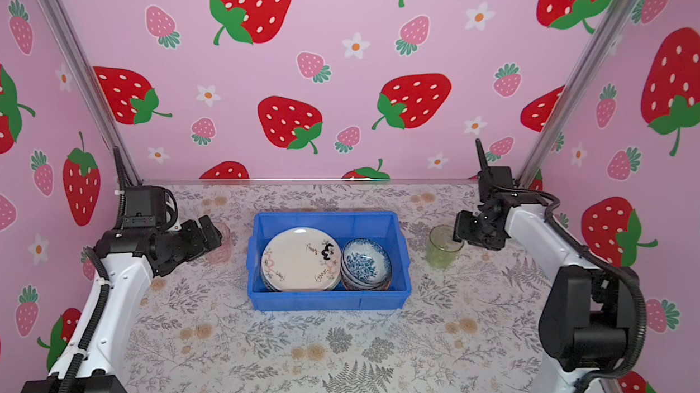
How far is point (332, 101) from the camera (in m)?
1.07
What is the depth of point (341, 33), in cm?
93.9
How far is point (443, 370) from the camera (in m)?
0.88
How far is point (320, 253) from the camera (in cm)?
103.0
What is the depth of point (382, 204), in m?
1.19
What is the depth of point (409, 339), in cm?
92.5
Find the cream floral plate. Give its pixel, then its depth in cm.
(295, 259), 102.2 cm
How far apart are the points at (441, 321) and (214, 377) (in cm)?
52.9
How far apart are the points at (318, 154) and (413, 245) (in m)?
0.38
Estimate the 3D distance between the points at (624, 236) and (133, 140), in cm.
122.7
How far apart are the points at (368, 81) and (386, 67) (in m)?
0.05
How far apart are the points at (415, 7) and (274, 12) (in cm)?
30.9
